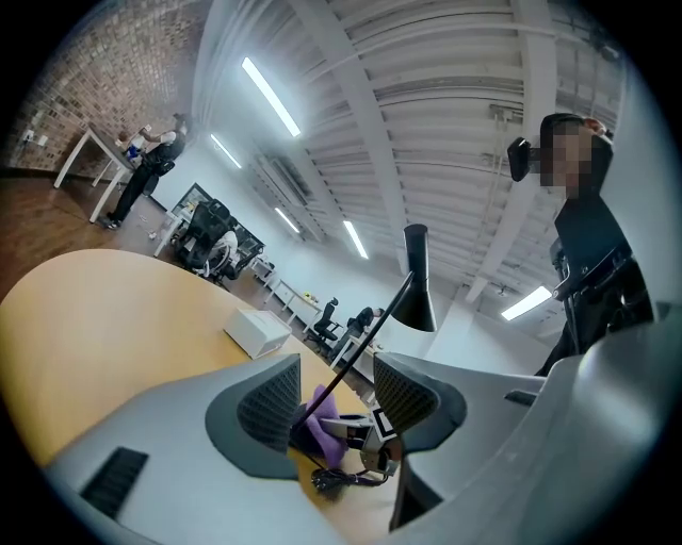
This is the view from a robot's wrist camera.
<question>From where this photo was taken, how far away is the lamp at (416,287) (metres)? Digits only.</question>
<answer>0.352</answer>
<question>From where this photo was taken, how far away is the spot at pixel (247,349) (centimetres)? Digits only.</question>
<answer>39.8</answer>
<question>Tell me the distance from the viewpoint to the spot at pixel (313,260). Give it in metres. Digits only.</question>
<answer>5.034</answer>
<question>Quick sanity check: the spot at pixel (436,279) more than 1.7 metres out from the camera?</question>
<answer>Yes</answer>
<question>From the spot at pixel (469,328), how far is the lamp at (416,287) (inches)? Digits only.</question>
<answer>140.5</answer>
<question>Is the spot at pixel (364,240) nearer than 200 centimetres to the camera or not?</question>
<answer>No</answer>
